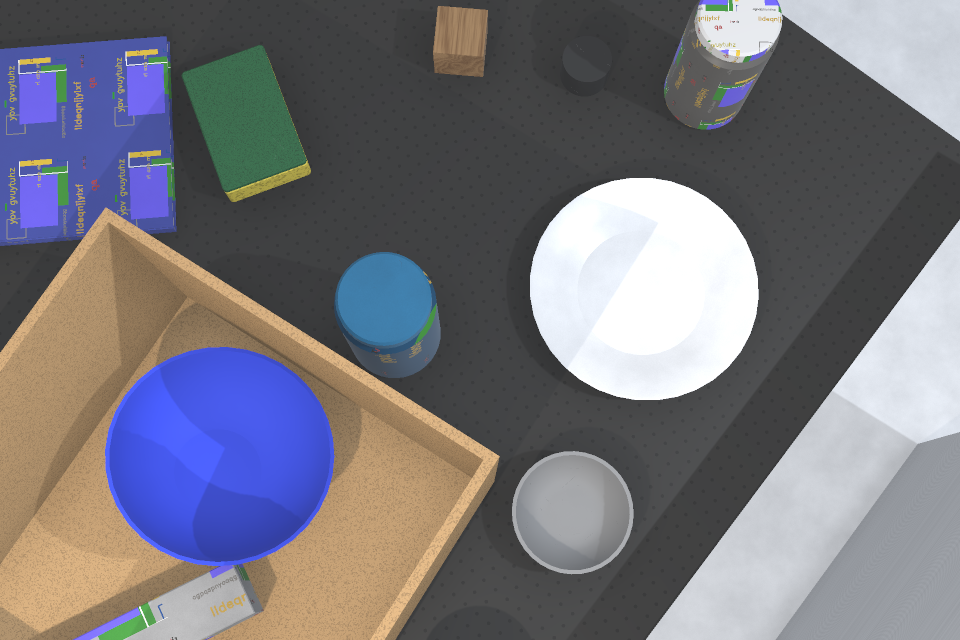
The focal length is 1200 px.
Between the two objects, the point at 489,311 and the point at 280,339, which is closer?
the point at 280,339

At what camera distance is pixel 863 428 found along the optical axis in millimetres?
1762

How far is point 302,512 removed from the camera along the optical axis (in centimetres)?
91.1

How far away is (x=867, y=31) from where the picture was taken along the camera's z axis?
74.40 inches

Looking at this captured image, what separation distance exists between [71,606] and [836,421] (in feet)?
3.886

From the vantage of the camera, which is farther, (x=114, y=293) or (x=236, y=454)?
(x=236, y=454)

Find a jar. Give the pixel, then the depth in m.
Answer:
(720, 59), 0.889 m

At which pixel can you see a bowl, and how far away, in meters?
(219, 456), 0.946 meters

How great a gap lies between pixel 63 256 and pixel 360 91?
28.3cm

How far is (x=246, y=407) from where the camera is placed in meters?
0.956

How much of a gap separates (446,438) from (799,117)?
46.5 centimetres

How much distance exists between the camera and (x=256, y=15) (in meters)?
1.039

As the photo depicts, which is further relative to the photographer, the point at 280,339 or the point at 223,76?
the point at 223,76

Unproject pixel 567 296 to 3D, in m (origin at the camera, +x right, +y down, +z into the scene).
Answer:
(0.072, -0.019, 0.981)

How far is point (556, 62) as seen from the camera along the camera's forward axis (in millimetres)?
1031

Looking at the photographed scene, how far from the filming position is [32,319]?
0.759m

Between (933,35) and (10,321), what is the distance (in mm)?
1493

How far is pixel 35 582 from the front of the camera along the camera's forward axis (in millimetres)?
938

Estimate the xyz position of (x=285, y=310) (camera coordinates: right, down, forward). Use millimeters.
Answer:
(-160, -8, 986)
